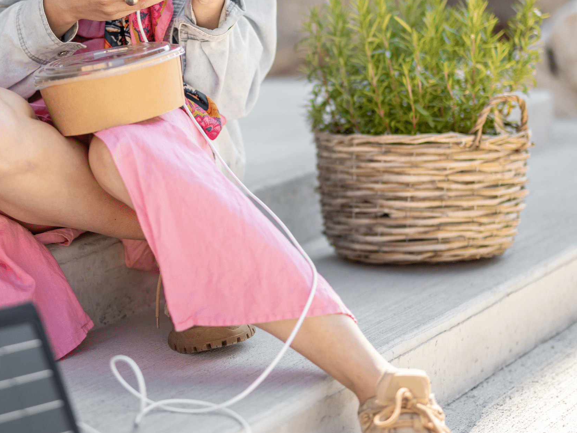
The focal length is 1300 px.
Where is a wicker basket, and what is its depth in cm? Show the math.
Location: (425, 192)
Endpoints: (321, 206), (525, 178)
Size in the image = √((525 − 321)² + (206 − 178)²) = 206 px
Actual size ≈ 30.7 cm
Distance from the camera = focal length × actual size ÷ size in the image = 1300 × 30.7 ÷ 206 = 193.7 cm
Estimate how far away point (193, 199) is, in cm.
151.2
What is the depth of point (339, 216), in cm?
202.1
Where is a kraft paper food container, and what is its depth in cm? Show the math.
Location: (112, 87)
Endpoints: (45, 99), (180, 72)
Size in the image = √((180 − 45)² + (99 − 72)²) = 138 px
Actual size ≈ 16.4 cm
Distance from the camera = focal length × actual size ÷ size in the image = 1300 × 16.4 ÷ 138 = 154.5 cm
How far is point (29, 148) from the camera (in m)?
1.55
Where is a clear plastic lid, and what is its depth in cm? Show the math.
Location: (106, 62)
Endpoints: (33, 76), (183, 47)
Size in the image = √((183 − 33)² + (76 − 47)²) = 153 px
Actual size ≈ 18.1 cm
Distance from the camera = focal length × actual size ÷ size in the image = 1300 × 18.1 ÷ 153 = 153.8 cm
